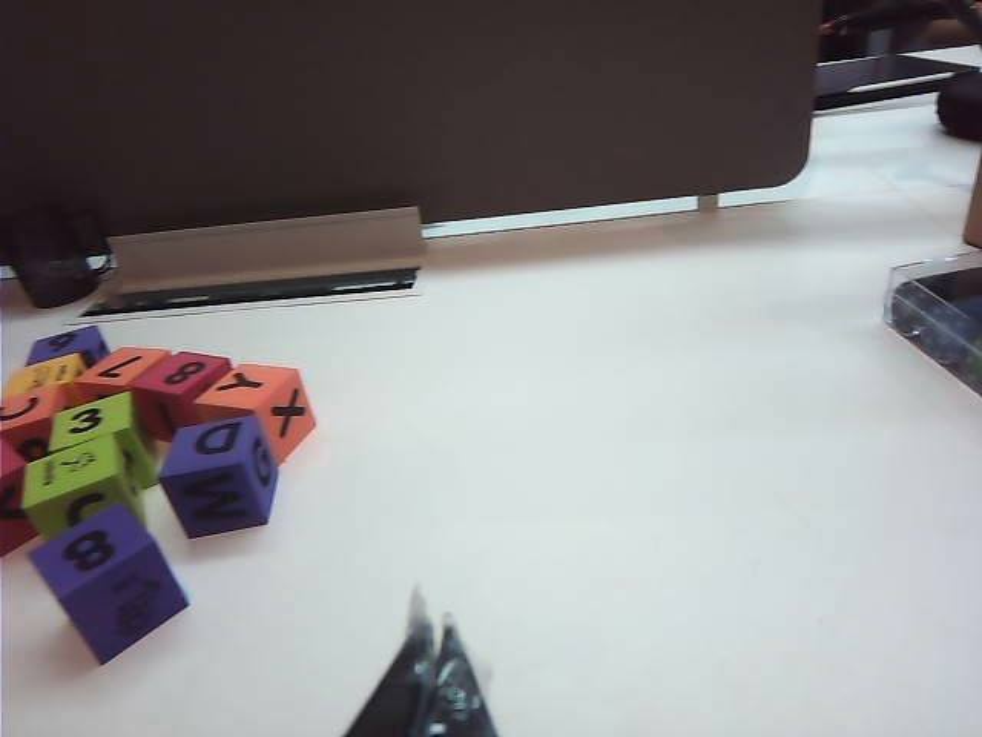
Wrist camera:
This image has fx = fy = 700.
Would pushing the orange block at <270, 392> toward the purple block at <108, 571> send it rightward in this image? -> No.
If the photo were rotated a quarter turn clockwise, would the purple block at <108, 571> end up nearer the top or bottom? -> Top.
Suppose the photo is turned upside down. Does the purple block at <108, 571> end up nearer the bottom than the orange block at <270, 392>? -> No.
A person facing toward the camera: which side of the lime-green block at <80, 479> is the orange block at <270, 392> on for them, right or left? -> Left.
